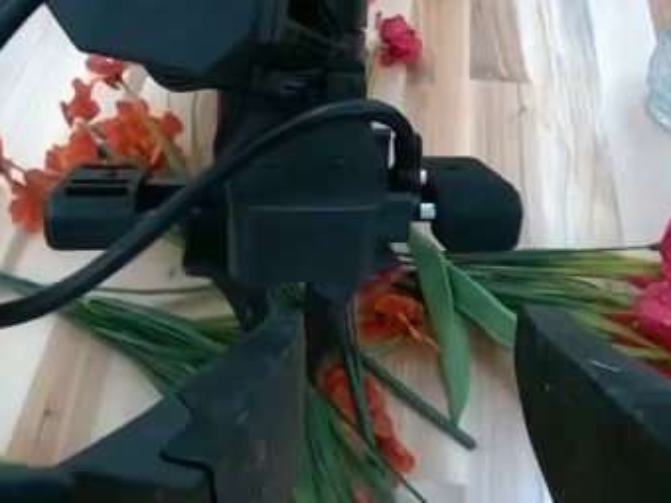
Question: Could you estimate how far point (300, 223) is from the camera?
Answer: 7.9 inches

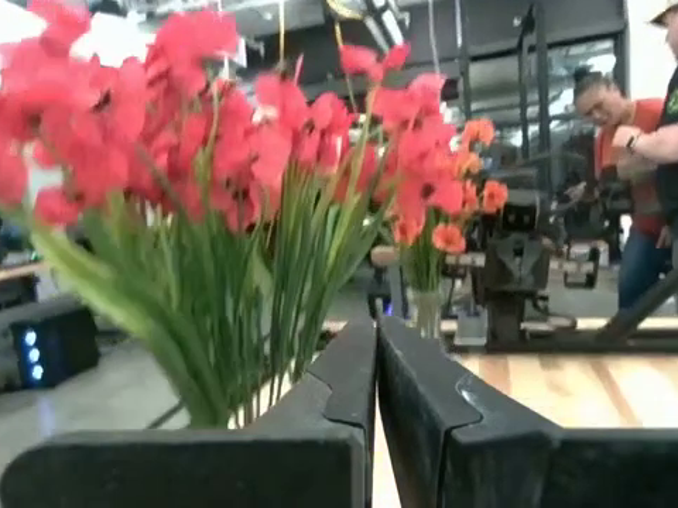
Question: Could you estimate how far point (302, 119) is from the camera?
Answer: 9.6 inches

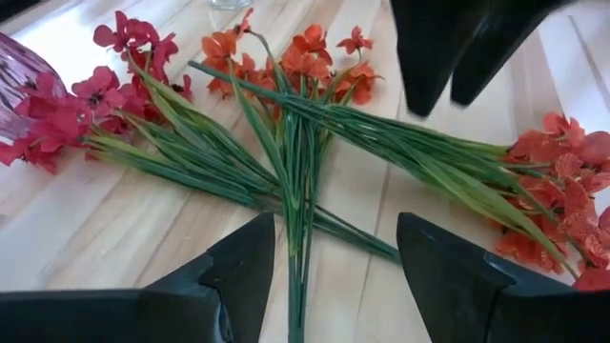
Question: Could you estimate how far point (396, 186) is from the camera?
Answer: 8.3 inches

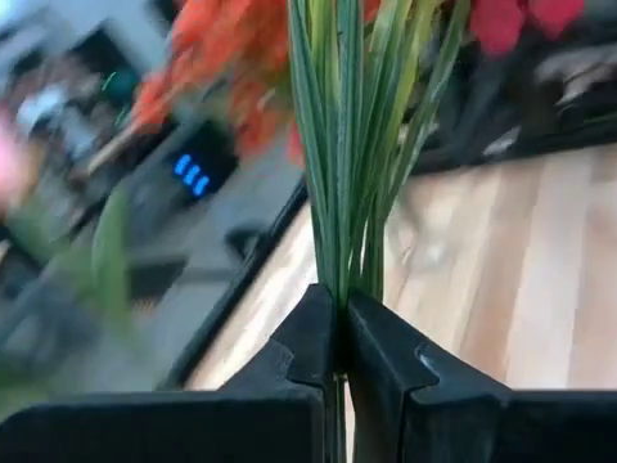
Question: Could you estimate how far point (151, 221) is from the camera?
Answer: 152.6 inches

